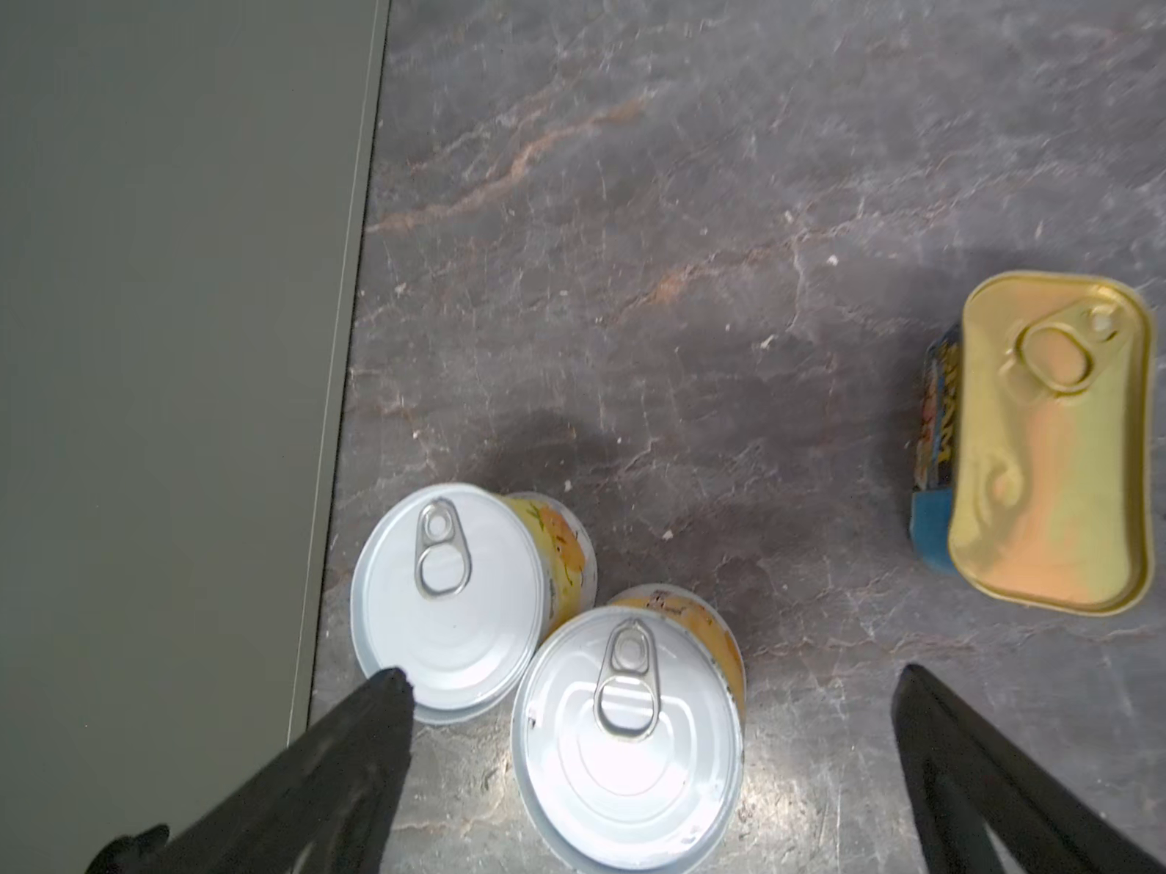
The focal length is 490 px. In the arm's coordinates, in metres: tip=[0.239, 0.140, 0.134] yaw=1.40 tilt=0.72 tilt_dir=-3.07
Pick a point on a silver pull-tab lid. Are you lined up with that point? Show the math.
Silver pull-tab lid: pixel (628, 683)
Spot straight below the gripper: (690, 638)
Offset right in the picture ≈ -0.021 m
Offset up in the picture ≈ -0.014 m
Picture right, in the arm's axes = (cos(yaw), sin(yaw)) = (cos(1.40), sin(1.40)) = (0.170, 0.985)
Picture up, in the arm's axes = (-sin(yaw), cos(yaw)) = (-0.985, 0.170)
Move = offset right * picture right + offset up * picture up = -0.021 * (0.170, 0.985) + (-0.014) * (-0.985, 0.170) = (0.010, -0.023) m
Target = tip + move = (0.239, 0.140) + (0.010, -0.023) = (0.249, 0.117) m
Length of the move = sqrt(0.010^2 + (-0.023)^2) = 0.025 m
Lined up (within 0.02 m)? 0.025 >= 0.02, so no
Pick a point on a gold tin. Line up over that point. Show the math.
Gold tin: pixel (1048, 530)
Spot straight below the gripper: (690, 638)
Offset right in the picture ≈ 0.111 m
Offset up in the picture ≈ 0.030 m
Picture right, in the arm's axes = (cos(yaw), sin(yaw)) = (cos(1.40), sin(1.40)) = (0.170, 0.985)
Picture up, in the arm's axes = (-sin(yaw), cos(yaw)) = (-0.985, 0.170)
Move = offset right * picture right + offset up * picture up = 0.111 * (0.170, 0.985) + 0.030 * (-0.985, 0.170) = (-0.011, 0.114) m
Target = tip + move = (0.239, 0.140) + (-0.011, 0.114) = (0.228, 0.254) m
Length of the move = sqrt((-0.011)^2 + 0.114^2) = 0.115 m
Lined up to begin with (within 0.02 m)? 0.115 >= 0.02, so no
